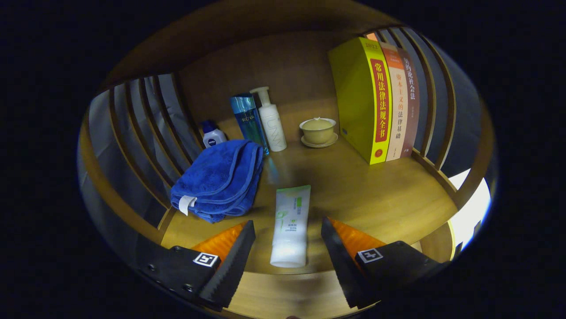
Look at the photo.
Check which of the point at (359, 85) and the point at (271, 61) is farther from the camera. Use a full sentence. Comparing how far the point at (359, 85) and the point at (271, 61) are from the camera, the farther is the point at (271, 61).
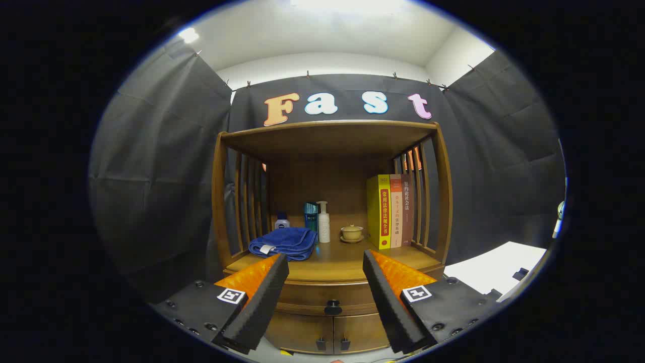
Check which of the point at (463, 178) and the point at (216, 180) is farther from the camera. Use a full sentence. Comparing how far the point at (463, 178) and the point at (216, 180) are from the camera, the farther is the point at (463, 178).
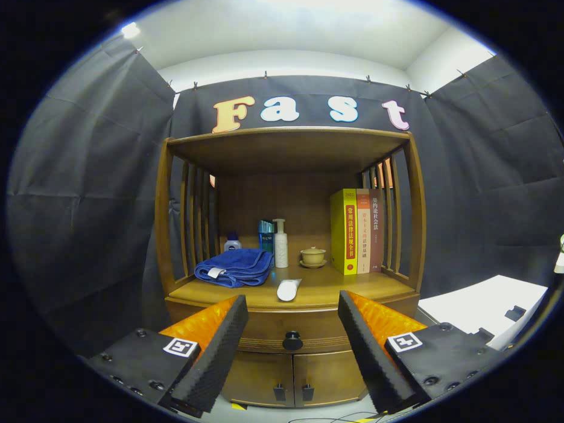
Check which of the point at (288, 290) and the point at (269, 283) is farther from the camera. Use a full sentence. Comparing how far the point at (288, 290) and the point at (269, 283) are from the camera, the farther is the point at (269, 283).
